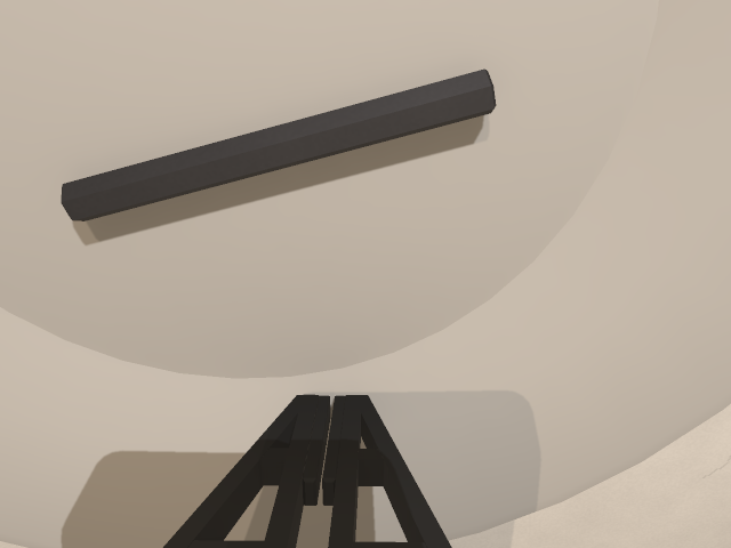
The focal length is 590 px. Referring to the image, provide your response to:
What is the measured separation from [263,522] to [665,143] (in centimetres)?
11.3

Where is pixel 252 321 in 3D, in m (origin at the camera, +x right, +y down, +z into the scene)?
(-0.022, 0.009, 0.116)

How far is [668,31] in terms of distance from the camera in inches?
3.53

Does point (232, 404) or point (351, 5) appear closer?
point (351, 5)

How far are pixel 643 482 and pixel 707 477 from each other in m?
0.018

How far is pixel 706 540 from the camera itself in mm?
176

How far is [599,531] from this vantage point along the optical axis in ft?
0.558

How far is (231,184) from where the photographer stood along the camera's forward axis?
100 millimetres

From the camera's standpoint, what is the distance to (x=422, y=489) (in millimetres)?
132

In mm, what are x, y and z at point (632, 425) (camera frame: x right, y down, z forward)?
(55, 31, 122)

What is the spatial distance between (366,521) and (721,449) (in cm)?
9.5

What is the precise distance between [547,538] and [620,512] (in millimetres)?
22

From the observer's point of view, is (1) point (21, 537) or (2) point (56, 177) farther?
(1) point (21, 537)

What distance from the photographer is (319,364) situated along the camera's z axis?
4.84 inches

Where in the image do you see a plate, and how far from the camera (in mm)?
[361, 267], 110 mm

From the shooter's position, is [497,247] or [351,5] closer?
[351,5]

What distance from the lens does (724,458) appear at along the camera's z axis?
0.155 m

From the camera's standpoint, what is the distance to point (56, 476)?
12.3cm
